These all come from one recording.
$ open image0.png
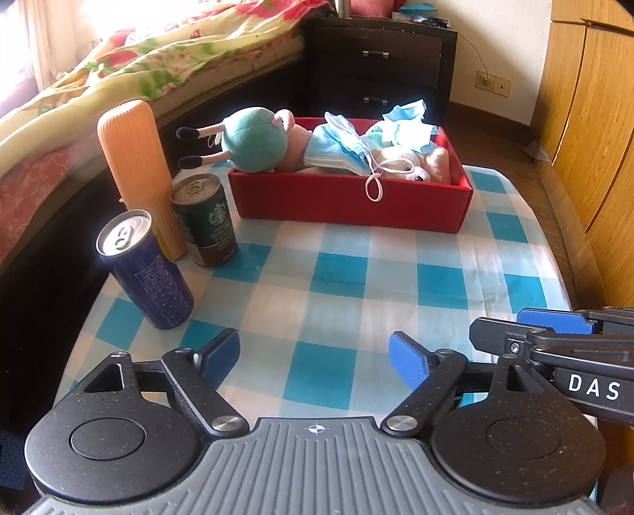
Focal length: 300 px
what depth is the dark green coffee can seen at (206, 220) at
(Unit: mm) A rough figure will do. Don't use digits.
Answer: two hundred sixty-six millimetres
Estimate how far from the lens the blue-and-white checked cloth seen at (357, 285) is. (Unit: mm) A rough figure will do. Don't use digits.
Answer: two hundred ninety-six millimetres
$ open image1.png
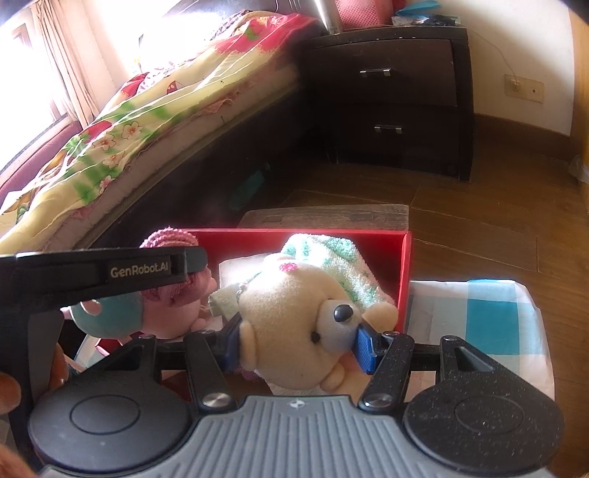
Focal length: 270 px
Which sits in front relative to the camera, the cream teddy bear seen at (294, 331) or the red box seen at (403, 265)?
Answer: the cream teddy bear
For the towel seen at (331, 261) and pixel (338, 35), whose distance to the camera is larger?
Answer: pixel (338, 35)
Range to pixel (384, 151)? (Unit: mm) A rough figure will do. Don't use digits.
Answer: eight hundred thirty-two millimetres
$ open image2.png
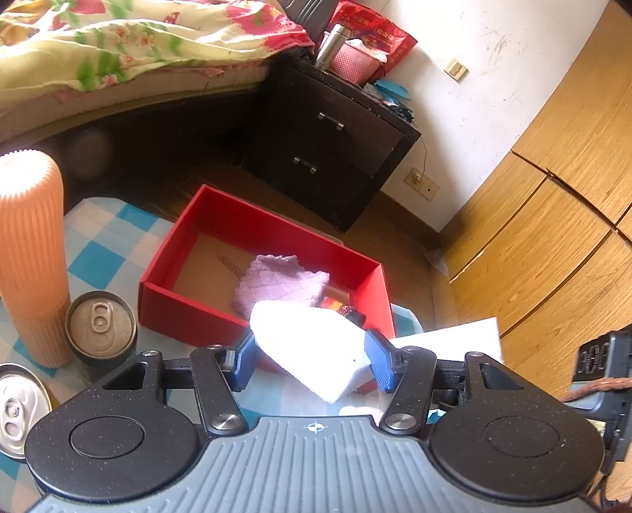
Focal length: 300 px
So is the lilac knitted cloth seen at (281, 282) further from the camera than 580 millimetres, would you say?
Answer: no
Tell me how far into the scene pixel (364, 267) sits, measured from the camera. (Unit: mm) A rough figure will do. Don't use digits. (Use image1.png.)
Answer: two hundred nine millimetres
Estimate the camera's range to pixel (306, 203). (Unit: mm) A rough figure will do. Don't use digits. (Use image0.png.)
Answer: three hundred forty millimetres
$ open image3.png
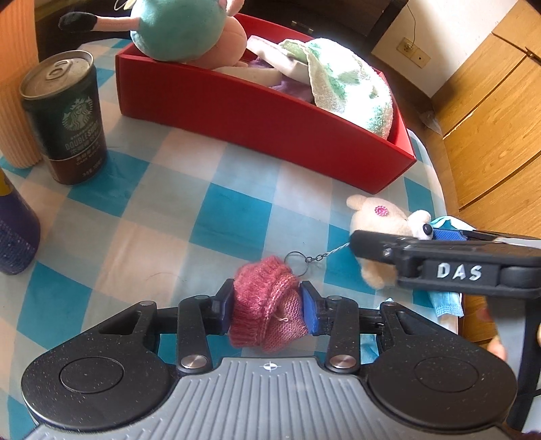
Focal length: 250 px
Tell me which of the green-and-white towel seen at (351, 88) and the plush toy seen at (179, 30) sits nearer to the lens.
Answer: the plush toy
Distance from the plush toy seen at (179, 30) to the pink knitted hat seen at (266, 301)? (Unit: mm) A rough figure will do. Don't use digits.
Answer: one hundred seventy-eight millimetres
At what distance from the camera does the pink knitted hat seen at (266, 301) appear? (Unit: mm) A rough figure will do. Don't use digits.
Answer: one hundred twenty-one millimetres
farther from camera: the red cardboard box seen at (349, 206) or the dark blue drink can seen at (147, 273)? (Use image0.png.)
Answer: the red cardboard box
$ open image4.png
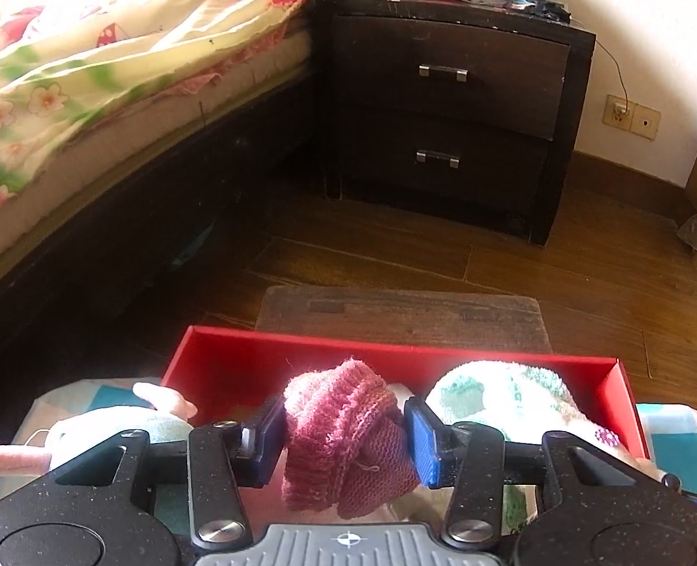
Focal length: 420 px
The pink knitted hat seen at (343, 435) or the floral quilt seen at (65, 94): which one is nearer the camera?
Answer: the pink knitted hat
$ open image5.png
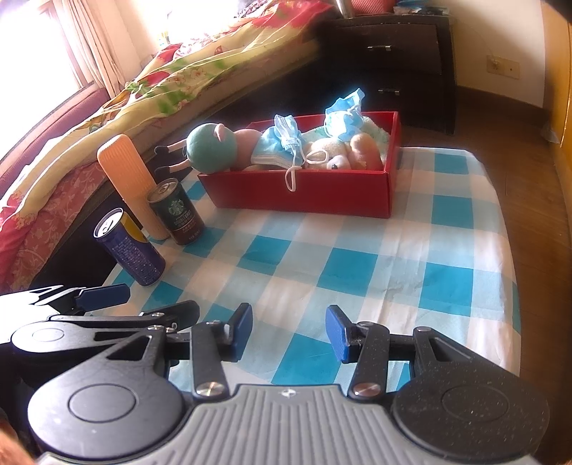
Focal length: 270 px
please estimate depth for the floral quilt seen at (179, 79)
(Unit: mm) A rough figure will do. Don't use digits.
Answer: five hundred eighty-seven millimetres
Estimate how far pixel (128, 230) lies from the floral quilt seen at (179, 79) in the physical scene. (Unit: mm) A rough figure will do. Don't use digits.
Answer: five hundred forty-six millimetres
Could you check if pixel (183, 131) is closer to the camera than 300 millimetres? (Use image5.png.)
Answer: no
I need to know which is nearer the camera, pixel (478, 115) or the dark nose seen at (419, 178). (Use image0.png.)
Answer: the dark nose seen at (419, 178)
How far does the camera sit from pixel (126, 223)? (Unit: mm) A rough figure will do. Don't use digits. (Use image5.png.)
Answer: two hundred ninety millimetres
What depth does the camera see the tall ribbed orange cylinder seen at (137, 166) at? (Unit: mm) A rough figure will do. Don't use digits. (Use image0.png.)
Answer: two hundred twenty-seven millimetres
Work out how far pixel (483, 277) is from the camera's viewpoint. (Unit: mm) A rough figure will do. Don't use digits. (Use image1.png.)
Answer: five hundred four millimetres
